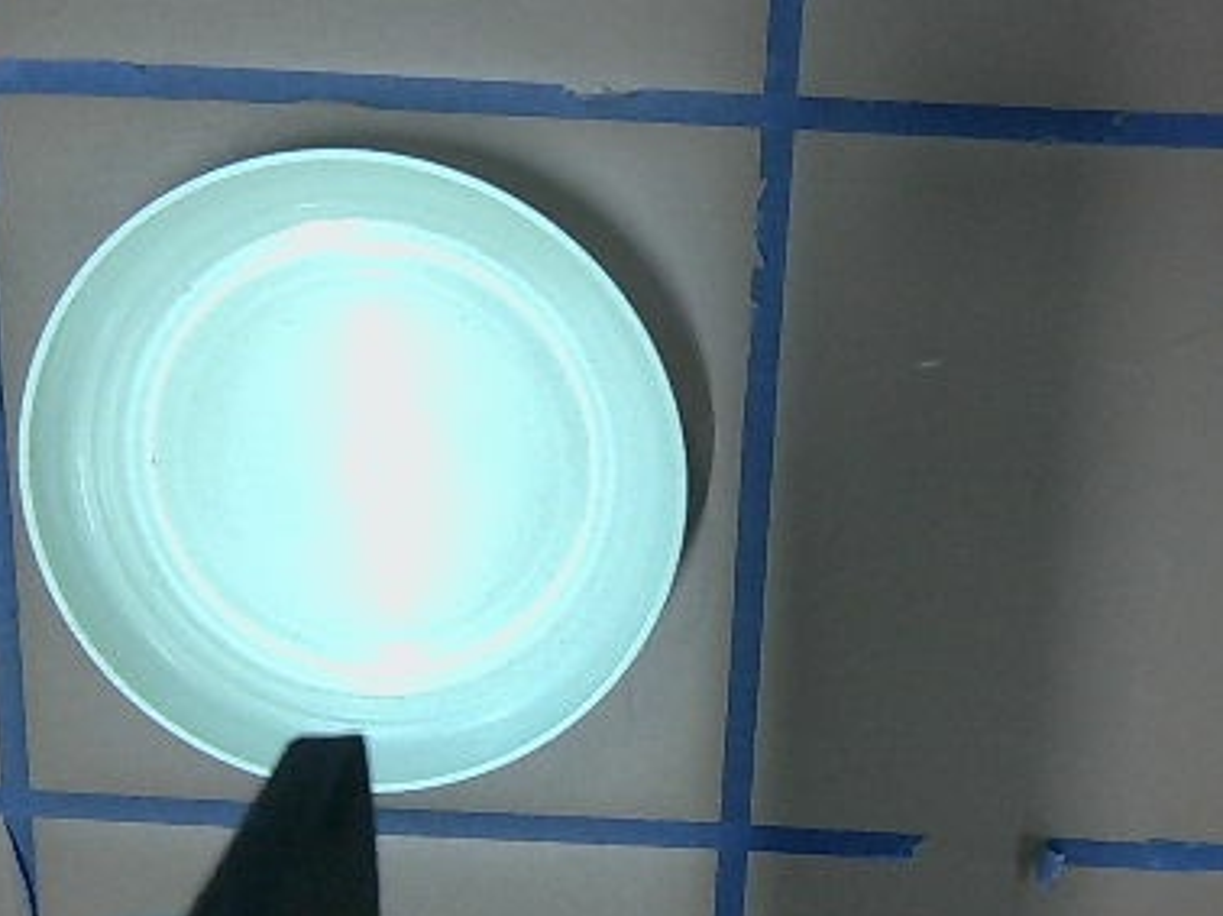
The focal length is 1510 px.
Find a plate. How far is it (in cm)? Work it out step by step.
Position in the image: (354, 474)
Edge pixels: (21, 469), (684, 469)
Span in pixels = 684 - 21 = 663 px
Physical span ≈ 19.8 cm
Distance from the camera = focal length * physical span / span in pixels = 1510 * 19.8 / 663 = 45.1 cm
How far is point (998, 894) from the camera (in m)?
0.505
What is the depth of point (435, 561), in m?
0.472
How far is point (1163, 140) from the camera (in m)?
0.445
